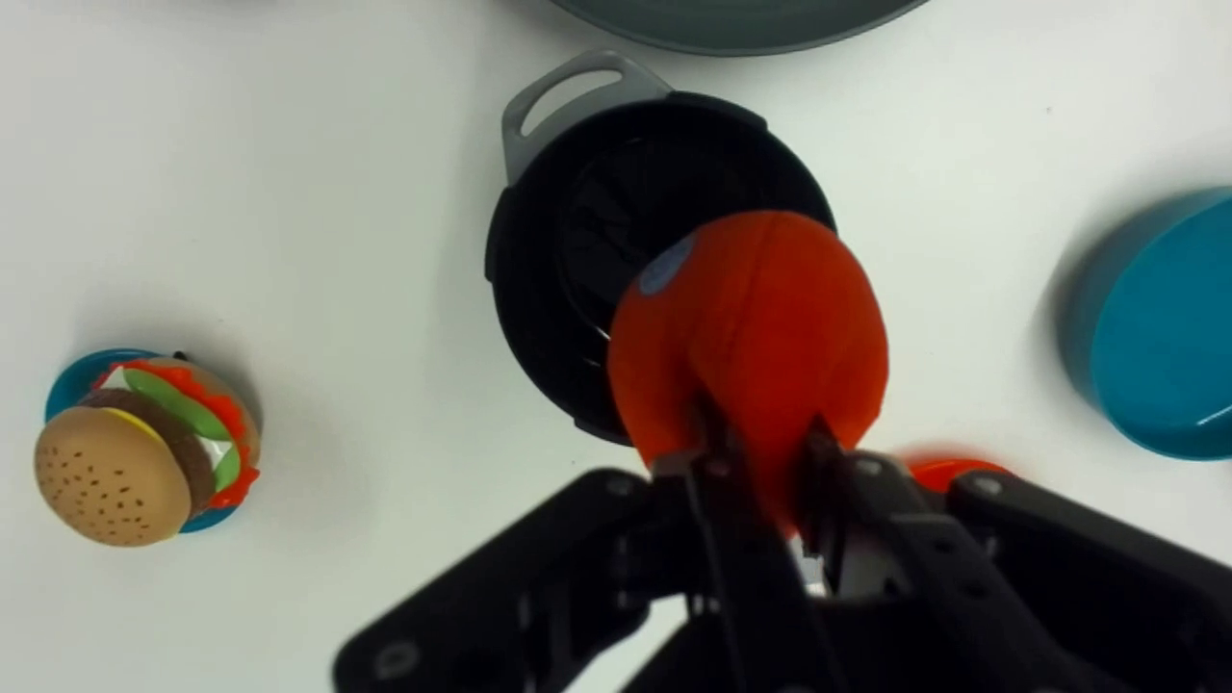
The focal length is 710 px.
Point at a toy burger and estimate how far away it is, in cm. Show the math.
Pixel: (147, 450)
Edge pixels: (138, 545), (157, 355)
Size in pixels = sqrt((157 - 138)^2 + (545 - 355)^2) = 191 px
Real size ≈ 8.0 cm
Distance from the camera = focal length * real size / size in pixels = 710 * 8.0 / 191 = 29.7 cm
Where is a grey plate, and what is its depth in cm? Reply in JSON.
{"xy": [707, 35], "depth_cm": 25.9}
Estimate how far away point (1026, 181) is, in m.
0.30
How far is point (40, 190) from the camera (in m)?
0.31
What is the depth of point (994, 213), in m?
0.30
